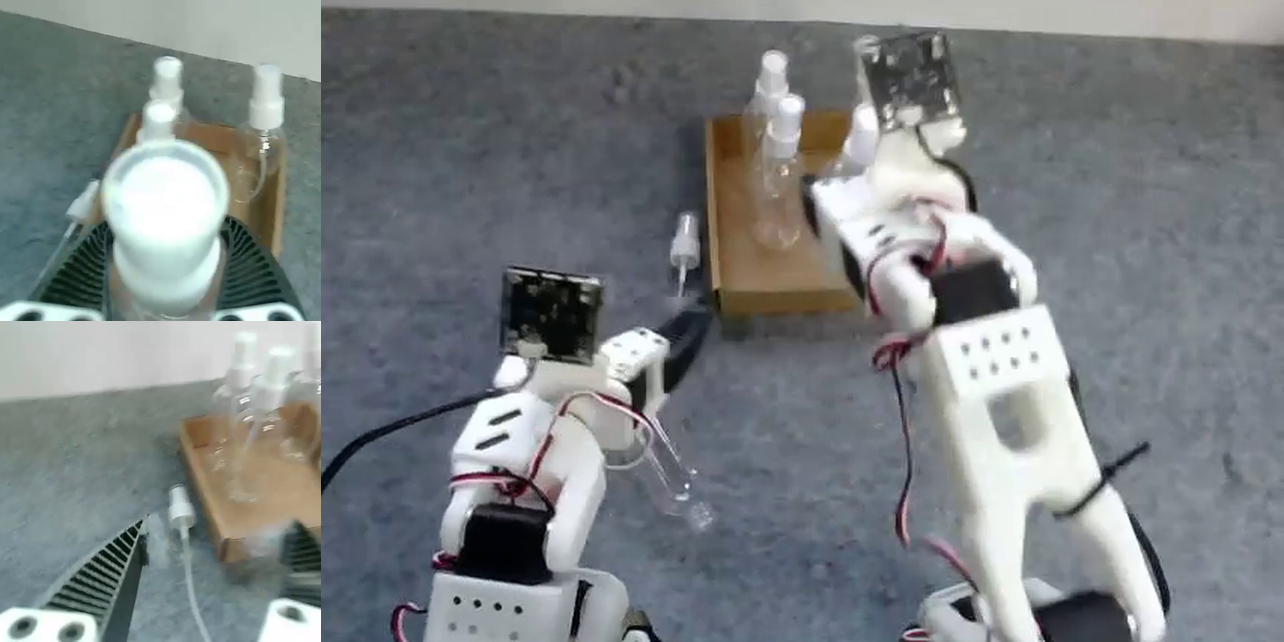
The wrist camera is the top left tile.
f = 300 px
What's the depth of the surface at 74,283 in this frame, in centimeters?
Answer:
About 8.5 cm
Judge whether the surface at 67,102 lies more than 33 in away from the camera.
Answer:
No
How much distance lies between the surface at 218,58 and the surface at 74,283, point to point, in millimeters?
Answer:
About 358 mm
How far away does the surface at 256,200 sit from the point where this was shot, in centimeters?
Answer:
About 28.5 cm
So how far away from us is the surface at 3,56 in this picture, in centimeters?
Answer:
About 41.6 cm
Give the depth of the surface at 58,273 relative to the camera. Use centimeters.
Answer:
About 8.7 cm
